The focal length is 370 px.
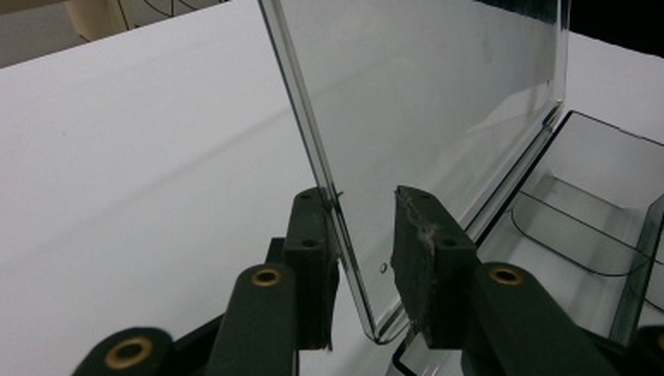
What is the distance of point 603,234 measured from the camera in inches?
8.00

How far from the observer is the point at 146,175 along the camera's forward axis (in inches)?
8.69

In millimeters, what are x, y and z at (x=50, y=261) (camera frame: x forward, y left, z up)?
(177, 135, -35)

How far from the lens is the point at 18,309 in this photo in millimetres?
160

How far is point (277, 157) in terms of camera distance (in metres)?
0.240

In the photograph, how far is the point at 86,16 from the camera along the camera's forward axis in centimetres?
118.8

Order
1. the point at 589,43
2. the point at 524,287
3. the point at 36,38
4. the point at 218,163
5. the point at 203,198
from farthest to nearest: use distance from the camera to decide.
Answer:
the point at 36,38 > the point at 589,43 > the point at 218,163 > the point at 203,198 > the point at 524,287

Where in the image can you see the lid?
(424,95)

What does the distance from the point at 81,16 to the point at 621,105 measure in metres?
1.450

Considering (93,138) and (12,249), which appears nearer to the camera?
(12,249)

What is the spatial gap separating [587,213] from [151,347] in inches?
9.27

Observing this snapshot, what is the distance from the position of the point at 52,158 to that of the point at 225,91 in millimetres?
123

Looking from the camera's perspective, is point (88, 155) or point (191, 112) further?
point (191, 112)

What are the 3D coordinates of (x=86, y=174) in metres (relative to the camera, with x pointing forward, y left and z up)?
(0.218, 0.145, 0.008)

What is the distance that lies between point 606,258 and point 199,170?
0.758ft

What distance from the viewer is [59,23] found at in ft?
4.465

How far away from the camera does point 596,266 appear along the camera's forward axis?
0.618ft

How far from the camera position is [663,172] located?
0.627 ft
